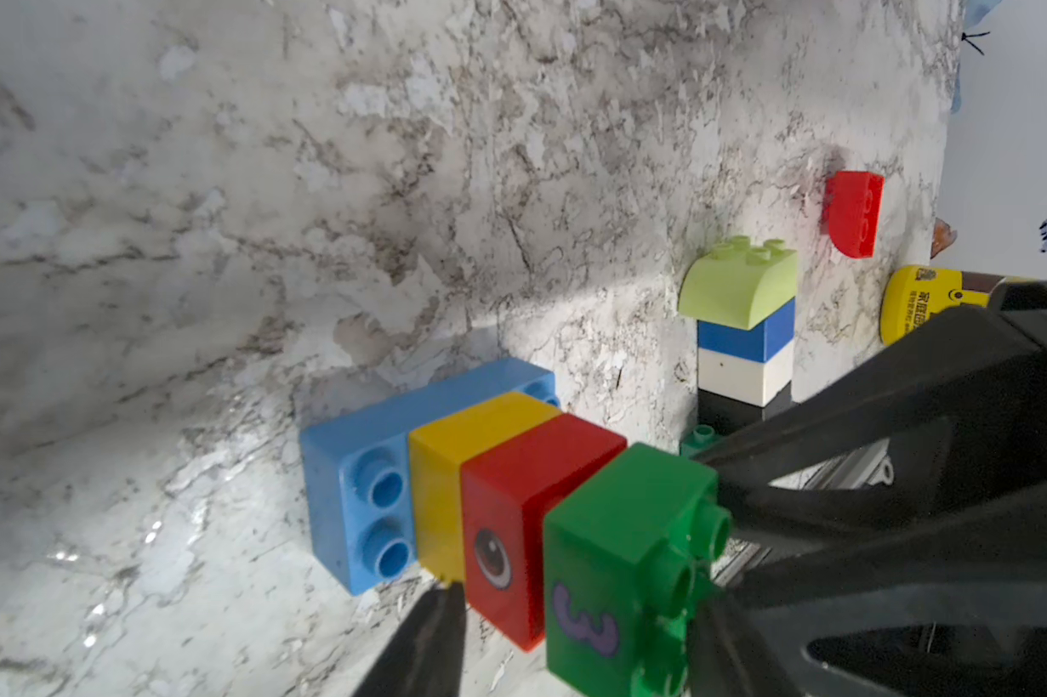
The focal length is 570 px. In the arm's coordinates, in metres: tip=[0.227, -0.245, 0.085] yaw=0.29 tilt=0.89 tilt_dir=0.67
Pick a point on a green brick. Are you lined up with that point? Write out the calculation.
Green brick: pixel (631, 565)
Going straight down, the gripper lands at: (502, 569)
Offset right in the image: about 0.004 m
Offset up in the image: about 0.010 m
Image right, in the arm's axes = (cos(yaw), sin(yaw)) = (cos(0.29), sin(0.29)) = (0.958, 0.286)
Image up, in the arm's axes = (-sin(yaw), cos(yaw)) = (-0.286, 0.958)
Move = offset right * image right + offset up * image up = 0.004 * (0.958, 0.286) + 0.010 * (-0.286, 0.958) = (0.001, 0.011) m
Goal = tip + move = (0.227, -0.245) + (0.001, 0.011) = (0.228, -0.234) m
Distance to move = sqrt(0.001^2 + 0.011^2) = 0.011 m
Lined up (within 0.02 m)? 0.011 < 0.02, so yes
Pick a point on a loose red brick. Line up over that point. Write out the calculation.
Loose red brick: pixel (853, 212)
Going straight down, the gripper lands at: (502, 569)
Offset right in the image: about 0.304 m
Offset up in the image: about 0.048 m
Image right, in the arm's axes = (cos(yaw), sin(yaw)) = (cos(0.29), sin(0.29)) = (0.958, 0.286)
Image up, in the arm's axes = (-sin(yaw), cos(yaw)) = (-0.286, 0.958)
Move = offset right * image right + offset up * image up = 0.304 * (0.958, 0.286) + 0.048 * (-0.286, 0.958) = (0.278, 0.133) m
Goal = tip + move = (0.227, -0.245) + (0.278, 0.133) = (0.505, -0.112) m
Distance to move = sqrt(0.278^2 + 0.133^2) = 0.308 m
Lined up before the move (within 0.02 m)? 0.308 >= 0.02, so no
